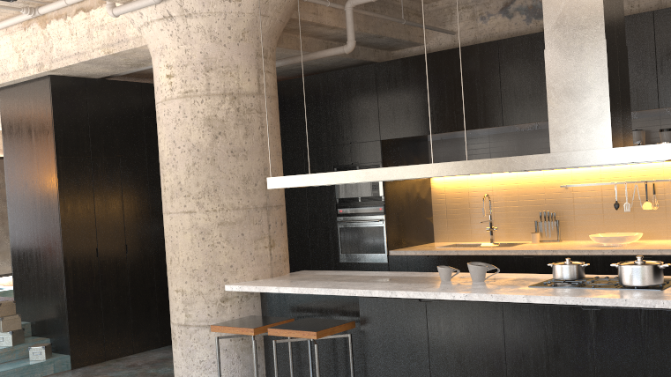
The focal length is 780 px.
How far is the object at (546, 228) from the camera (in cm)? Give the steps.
Edge pixels: (543, 210), (543, 241)
True size ≈ 33.3 cm
Size in pixels = 241 - 210 = 31 px
Distance = focal length · true size / size in pixels = 780 · 33.3 / 31 = 837.9 cm
